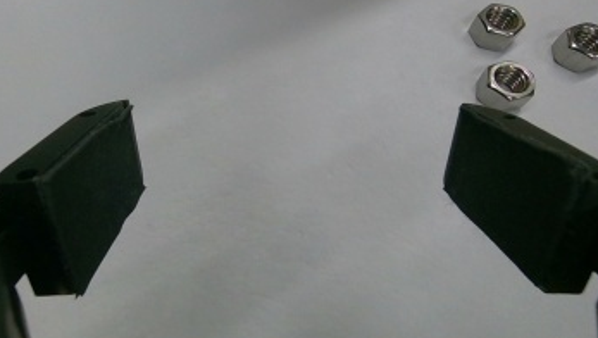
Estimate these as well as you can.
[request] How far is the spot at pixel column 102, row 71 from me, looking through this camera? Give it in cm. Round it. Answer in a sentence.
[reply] In this image, the depth of the spot at pixel column 102, row 71 is roughly 19 cm.
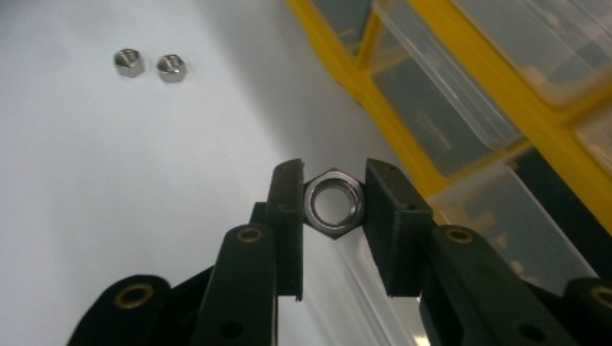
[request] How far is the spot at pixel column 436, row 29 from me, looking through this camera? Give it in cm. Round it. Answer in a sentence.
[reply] In this image, the depth of the spot at pixel column 436, row 29 is roughly 16 cm.
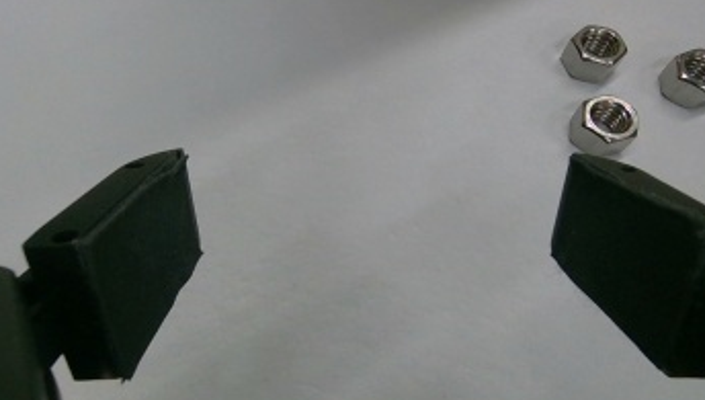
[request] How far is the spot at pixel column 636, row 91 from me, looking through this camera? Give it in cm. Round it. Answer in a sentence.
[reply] In this image, the depth of the spot at pixel column 636, row 91 is roughly 19 cm.
